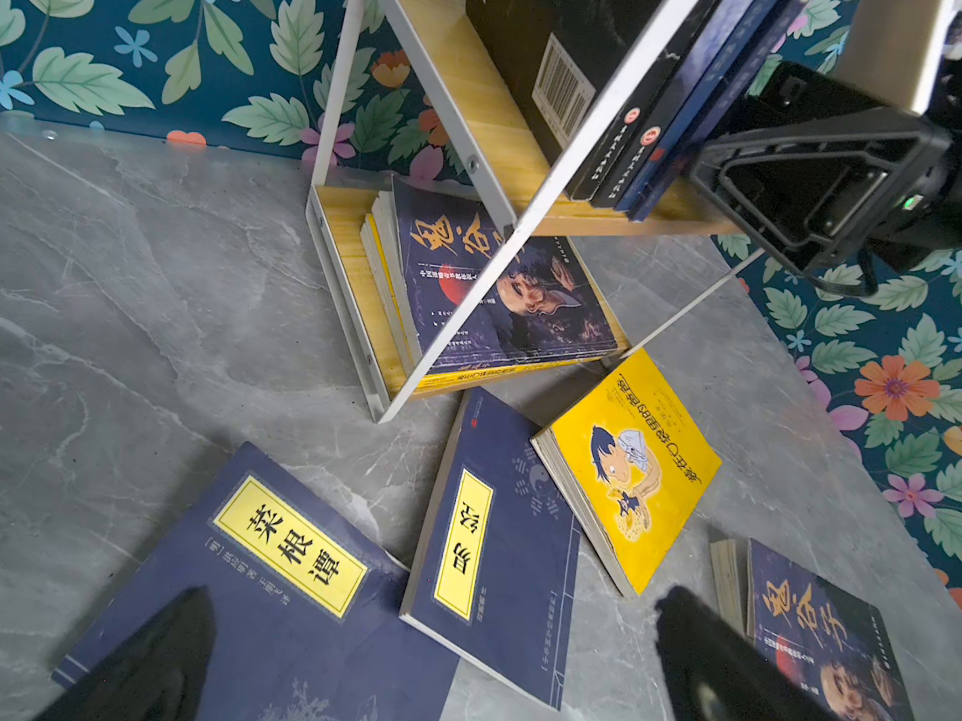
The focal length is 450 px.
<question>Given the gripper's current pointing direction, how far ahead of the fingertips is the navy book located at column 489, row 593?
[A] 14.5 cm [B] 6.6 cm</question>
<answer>A</answer>
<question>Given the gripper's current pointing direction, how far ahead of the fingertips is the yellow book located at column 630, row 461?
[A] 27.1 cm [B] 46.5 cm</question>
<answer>A</answer>
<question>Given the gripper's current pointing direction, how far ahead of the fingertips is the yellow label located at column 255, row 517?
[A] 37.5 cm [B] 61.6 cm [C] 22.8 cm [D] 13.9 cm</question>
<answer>D</answer>
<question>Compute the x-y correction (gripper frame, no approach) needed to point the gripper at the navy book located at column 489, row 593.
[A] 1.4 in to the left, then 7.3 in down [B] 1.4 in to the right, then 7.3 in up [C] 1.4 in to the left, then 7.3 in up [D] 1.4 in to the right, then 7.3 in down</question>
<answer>D</answer>
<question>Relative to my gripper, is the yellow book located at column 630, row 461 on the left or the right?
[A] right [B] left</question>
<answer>A</answer>
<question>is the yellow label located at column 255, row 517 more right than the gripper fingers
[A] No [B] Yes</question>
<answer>A</answer>
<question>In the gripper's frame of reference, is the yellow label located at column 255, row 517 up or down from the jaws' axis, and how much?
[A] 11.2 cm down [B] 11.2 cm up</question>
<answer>A</answer>
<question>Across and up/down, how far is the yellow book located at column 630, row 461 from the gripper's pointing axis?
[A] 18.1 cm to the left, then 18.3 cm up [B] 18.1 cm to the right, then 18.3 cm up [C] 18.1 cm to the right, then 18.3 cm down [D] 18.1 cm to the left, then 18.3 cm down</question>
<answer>C</answer>
